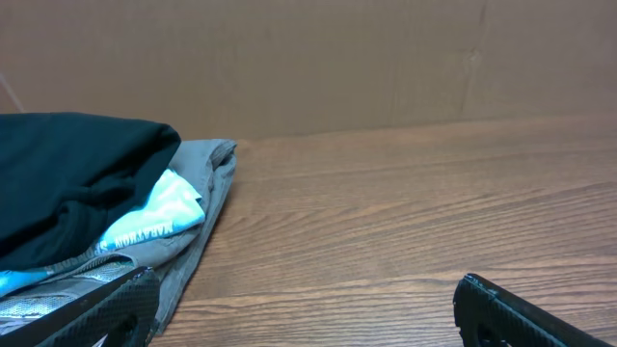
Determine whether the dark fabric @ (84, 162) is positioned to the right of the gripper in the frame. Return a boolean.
False
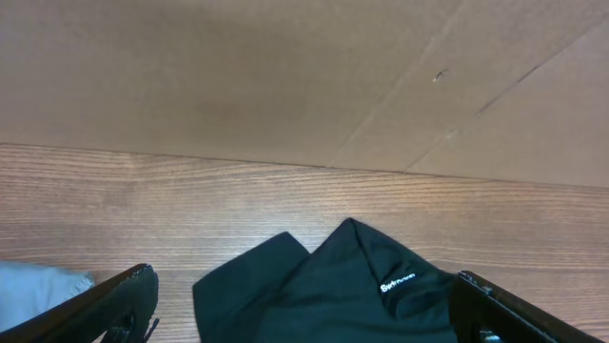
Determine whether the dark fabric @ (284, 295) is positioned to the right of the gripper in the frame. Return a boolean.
False
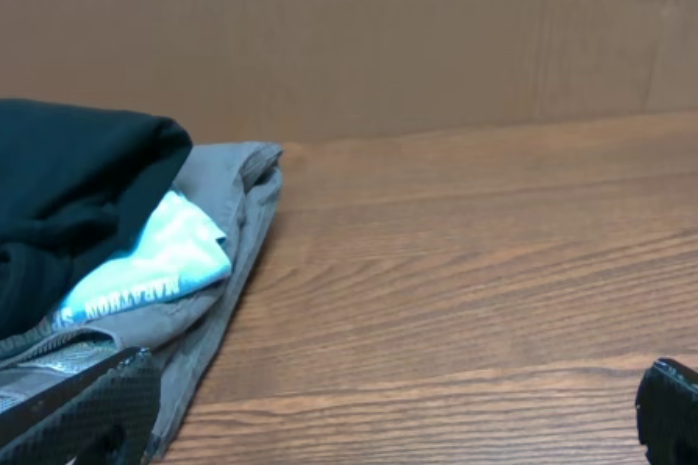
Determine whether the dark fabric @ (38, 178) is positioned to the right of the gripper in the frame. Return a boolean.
False
